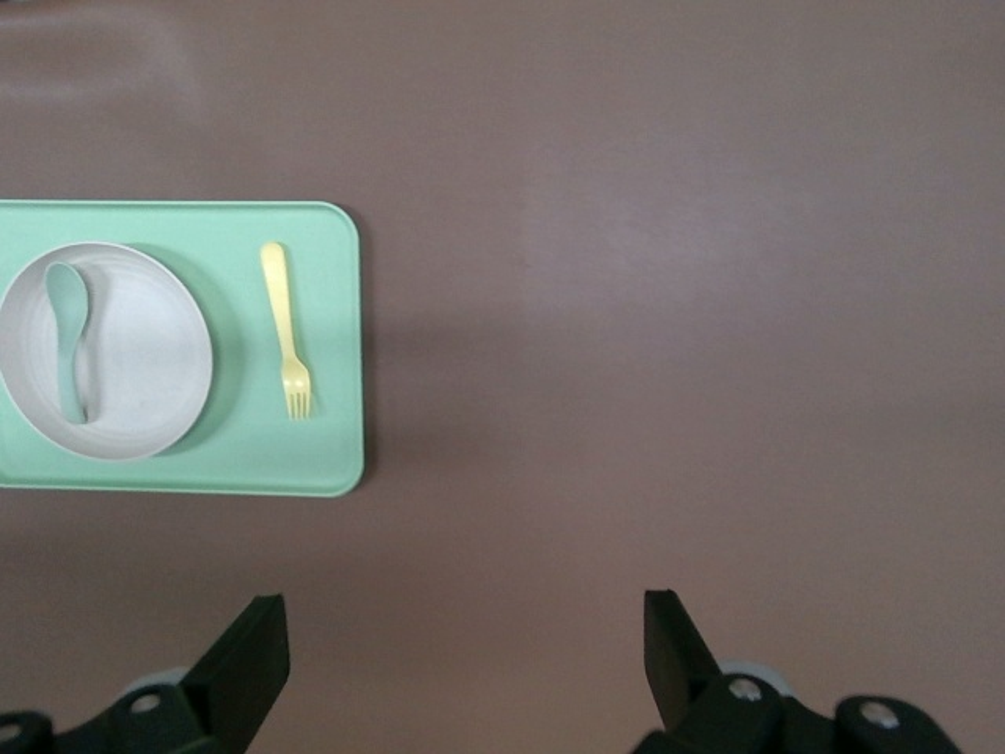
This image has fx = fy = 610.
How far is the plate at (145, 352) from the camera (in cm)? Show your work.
Real span ≈ 19.8 cm
Edge pixels: (106, 244), (106, 459)
Span in pixels = 459 − 244 = 215 px
Depth = focal length × real span / span in pixels = 610 × 19.8 / 215 = 56.2 cm
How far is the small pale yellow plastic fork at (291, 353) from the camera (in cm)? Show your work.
Real span ≈ 16.0 cm
Edge pixels: (271, 242), (303, 418)
Span in pixels = √((303 − 271)² + (418 − 242)²) = 179 px
Depth = focal length × real span / span in pixels = 610 × 16.0 / 179 = 54.5 cm
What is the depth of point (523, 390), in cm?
54.9
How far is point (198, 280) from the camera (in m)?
0.55
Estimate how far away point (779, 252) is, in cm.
51.9
